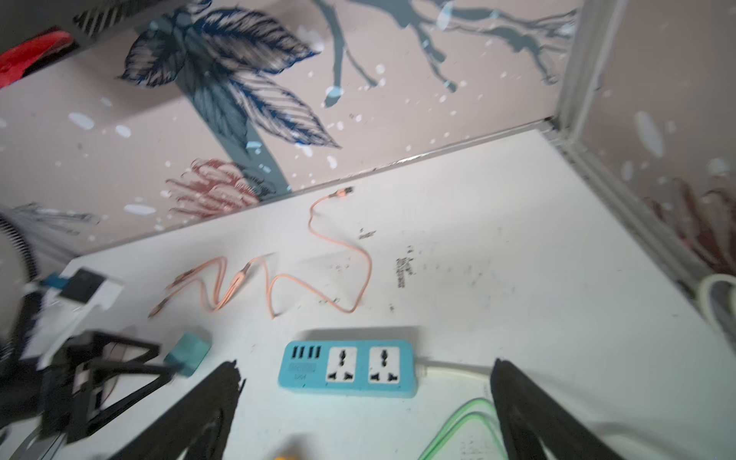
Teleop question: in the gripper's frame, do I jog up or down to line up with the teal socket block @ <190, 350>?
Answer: down
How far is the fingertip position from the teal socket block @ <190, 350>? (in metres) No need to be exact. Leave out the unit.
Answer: 0.39
